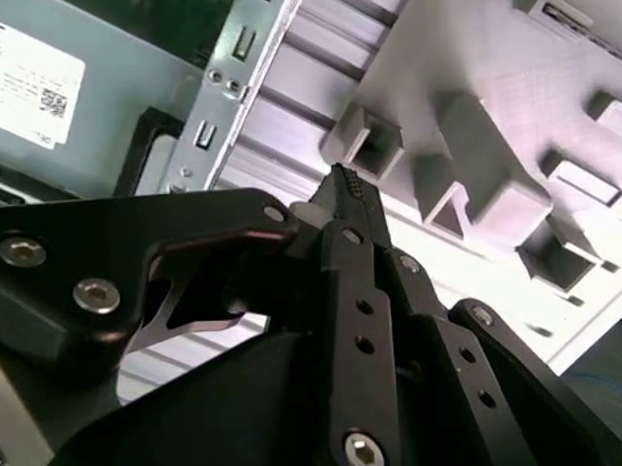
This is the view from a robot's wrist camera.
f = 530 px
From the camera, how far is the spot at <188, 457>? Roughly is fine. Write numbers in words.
six centimetres
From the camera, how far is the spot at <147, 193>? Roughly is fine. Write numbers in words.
twenty-one centimetres
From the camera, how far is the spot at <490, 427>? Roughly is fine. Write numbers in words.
eight centimetres
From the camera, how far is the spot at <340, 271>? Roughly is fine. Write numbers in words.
ten centimetres
